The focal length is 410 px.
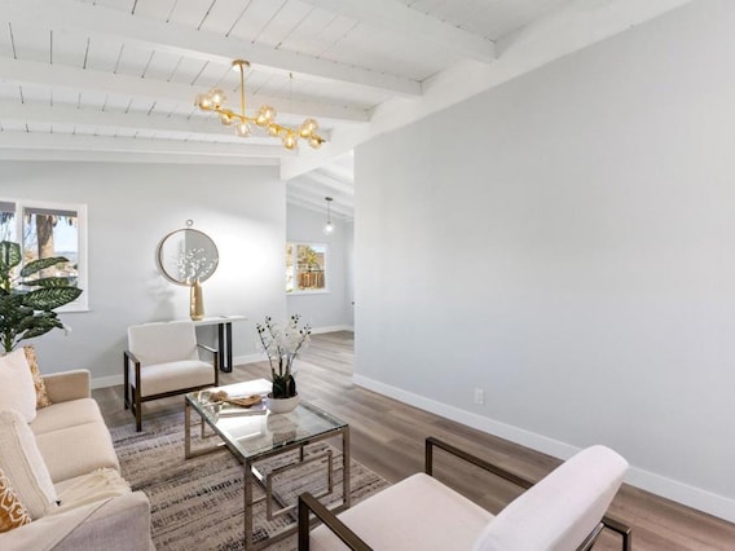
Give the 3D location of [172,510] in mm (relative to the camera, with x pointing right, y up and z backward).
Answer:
(-1094, -1318, -2282)

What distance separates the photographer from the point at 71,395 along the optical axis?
2866mm

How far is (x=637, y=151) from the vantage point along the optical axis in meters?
2.44

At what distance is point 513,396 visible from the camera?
315 centimetres

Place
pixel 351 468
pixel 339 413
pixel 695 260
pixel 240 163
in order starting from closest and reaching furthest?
pixel 695 260 < pixel 351 468 < pixel 339 413 < pixel 240 163

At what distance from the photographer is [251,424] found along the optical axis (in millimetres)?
2308

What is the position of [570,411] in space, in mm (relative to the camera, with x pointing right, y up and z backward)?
(1381, -932, -2803)

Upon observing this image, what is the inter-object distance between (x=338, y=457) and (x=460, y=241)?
1.98 metres

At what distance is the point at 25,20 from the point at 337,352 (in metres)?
5.33

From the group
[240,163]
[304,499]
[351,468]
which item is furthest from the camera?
[240,163]

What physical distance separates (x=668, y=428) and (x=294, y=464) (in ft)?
6.97

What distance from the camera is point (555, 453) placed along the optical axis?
9.42ft

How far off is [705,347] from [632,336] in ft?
1.15

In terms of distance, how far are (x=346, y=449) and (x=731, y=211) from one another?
2.37 metres

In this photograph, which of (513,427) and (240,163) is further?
(240,163)

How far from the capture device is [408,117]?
3.98 meters

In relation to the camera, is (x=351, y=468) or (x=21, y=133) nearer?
(x=351, y=468)

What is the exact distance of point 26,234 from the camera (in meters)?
4.45

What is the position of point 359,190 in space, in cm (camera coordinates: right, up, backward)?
(-10, 97, -466)

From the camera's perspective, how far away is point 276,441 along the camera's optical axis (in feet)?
6.89

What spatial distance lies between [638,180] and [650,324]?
0.85 metres

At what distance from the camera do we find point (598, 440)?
2.65 metres

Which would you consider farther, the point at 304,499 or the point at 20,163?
the point at 20,163
